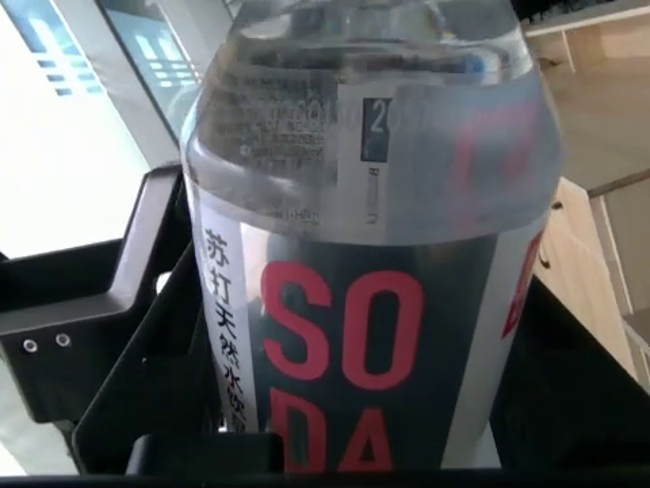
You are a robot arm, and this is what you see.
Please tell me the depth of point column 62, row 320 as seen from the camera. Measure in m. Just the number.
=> 0.234
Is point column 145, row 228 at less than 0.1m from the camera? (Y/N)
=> N
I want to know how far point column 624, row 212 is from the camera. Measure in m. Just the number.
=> 0.781
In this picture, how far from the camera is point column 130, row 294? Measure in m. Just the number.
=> 0.234
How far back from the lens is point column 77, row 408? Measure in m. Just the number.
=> 0.262
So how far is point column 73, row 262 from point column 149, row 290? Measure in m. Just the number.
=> 0.054
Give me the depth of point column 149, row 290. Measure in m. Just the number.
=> 0.235
